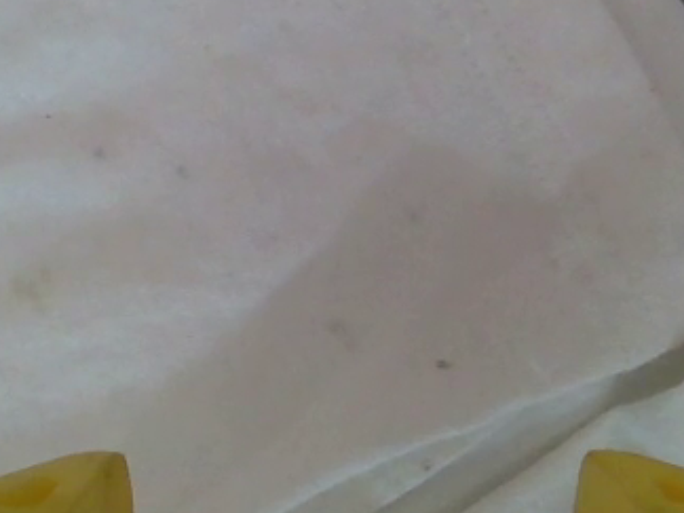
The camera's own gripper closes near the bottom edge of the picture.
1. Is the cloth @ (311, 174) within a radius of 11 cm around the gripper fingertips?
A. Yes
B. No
A. Yes
